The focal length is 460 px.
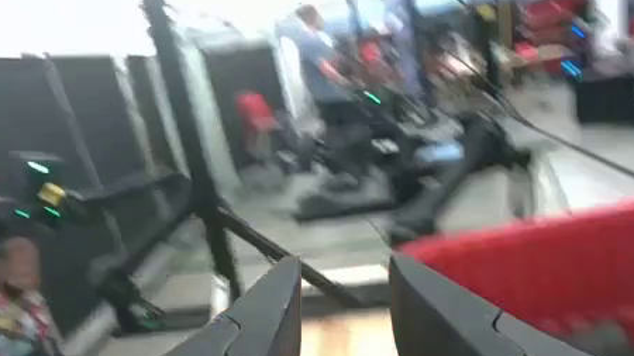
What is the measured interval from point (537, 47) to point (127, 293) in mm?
4743

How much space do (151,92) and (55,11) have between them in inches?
32.08

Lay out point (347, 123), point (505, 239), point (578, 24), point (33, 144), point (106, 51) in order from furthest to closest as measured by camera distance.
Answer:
point (578, 24), point (106, 51), point (33, 144), point (347, 123), point (505, 239)

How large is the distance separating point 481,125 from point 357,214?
1.779ft

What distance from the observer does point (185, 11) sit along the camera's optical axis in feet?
14.936

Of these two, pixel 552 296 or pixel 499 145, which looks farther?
pixel 499 145

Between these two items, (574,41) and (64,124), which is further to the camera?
(574,41)

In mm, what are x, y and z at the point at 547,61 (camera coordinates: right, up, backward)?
(2283, 1156, -4625)

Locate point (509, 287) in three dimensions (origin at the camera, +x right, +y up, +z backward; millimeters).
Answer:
(245, -140, -584)

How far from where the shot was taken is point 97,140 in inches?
122.70

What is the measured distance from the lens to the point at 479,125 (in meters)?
0.842

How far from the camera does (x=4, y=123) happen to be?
241.4 cm

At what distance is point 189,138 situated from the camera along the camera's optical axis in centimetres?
79.6

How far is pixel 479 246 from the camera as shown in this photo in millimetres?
577

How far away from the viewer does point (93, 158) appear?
3.051 metres

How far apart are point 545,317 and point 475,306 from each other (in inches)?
23.52

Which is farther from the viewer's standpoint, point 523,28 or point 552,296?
point 523,28

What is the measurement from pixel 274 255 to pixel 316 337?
0.165 meters

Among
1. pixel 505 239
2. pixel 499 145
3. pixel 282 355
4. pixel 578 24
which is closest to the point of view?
pixel 282 355

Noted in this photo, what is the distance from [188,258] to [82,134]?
1383 mm

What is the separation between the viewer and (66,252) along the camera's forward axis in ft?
8.852

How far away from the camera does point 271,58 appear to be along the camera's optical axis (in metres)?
4.677

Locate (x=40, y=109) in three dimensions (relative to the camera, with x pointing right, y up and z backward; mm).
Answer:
(-1658, 413, -2682)
